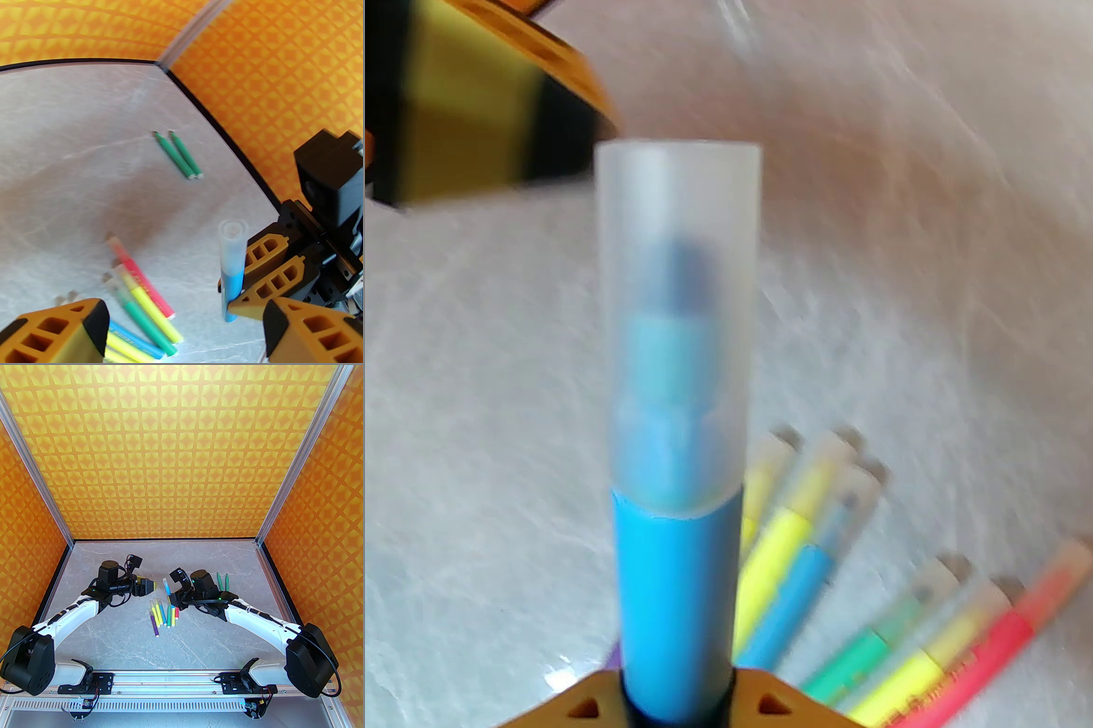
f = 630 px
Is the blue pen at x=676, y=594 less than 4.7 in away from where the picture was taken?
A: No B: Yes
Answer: B
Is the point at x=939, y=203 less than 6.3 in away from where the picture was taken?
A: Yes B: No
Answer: B
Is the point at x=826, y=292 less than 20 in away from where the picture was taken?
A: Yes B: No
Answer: A
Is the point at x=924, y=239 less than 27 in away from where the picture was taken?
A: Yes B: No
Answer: A
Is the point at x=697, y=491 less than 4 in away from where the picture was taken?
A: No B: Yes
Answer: B
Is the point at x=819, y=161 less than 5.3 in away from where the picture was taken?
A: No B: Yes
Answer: A
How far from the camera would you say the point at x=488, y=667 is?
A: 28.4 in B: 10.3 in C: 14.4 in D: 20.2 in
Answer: B
